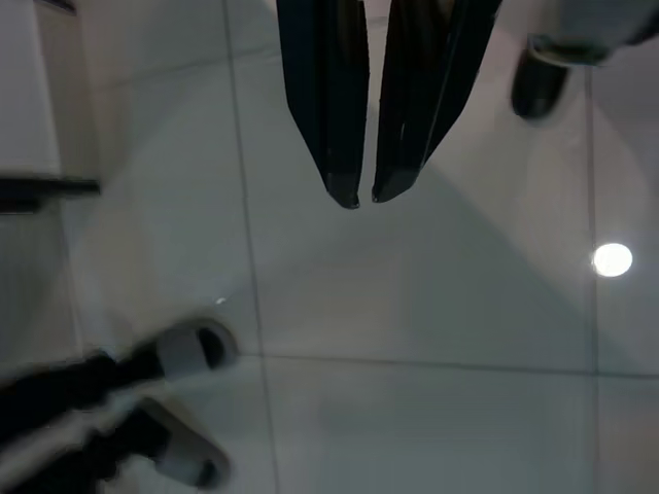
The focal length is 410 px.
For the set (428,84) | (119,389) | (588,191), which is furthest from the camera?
(119,389)

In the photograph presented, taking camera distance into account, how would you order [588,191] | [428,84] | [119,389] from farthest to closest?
[119,389] → [588,191] → [428,84]

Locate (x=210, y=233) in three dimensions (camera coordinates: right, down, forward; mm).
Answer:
(-241, -46, 837)

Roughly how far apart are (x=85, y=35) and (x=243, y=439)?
0.957 meters

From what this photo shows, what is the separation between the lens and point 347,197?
0.098 meters

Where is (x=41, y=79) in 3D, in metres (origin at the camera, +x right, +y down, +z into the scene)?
(-0.576, -0.355, 0.815)

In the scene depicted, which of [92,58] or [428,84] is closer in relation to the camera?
[428,84]

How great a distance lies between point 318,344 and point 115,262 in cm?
50.9

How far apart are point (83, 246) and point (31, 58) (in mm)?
402

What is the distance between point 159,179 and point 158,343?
342 millimetres

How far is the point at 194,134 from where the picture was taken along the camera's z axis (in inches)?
32.67

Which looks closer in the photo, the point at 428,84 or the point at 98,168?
the point at 428,84

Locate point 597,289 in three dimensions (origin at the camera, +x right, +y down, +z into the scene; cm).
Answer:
(40.9, 5.1, 61.3)

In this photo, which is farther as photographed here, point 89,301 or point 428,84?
point 89,301

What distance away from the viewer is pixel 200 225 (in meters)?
0.843

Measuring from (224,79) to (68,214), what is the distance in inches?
20.14

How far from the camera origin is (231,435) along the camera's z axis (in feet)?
2.923

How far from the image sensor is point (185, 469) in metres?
0.865

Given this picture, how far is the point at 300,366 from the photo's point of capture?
81.5 cm

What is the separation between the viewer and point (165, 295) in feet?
2.929

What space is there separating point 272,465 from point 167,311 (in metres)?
0.403

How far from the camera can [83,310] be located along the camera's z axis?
98.9 centimetres

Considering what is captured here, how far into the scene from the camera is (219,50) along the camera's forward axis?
2.622ft
